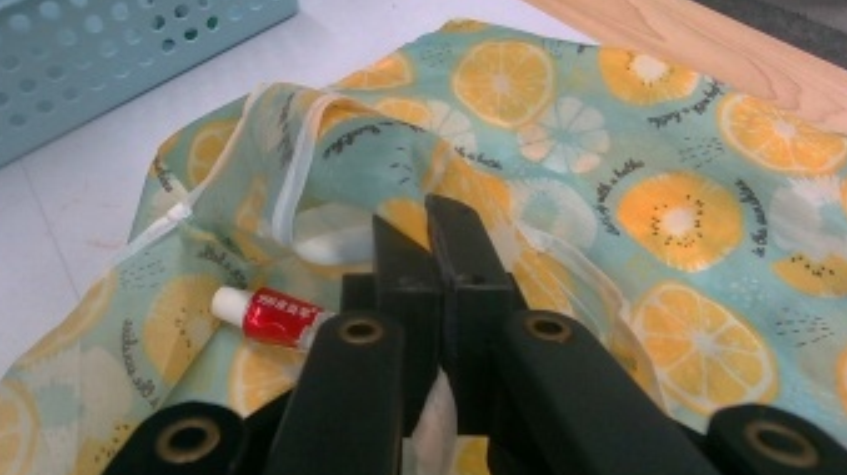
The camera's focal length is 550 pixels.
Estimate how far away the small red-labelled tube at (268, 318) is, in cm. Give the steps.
True span ~ 1.9 cm
Endpoints: (261, 341), (277, 294)
Apparent span = sqrt((277 - 261)**2 + (341 - 294)**2) = 50 px
Depth = focal length * true span / apparent span = 550 * 1.9 / 50 = 20.9 cm
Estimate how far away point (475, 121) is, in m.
0.27
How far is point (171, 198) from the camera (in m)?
0.22
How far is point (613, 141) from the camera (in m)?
0.25
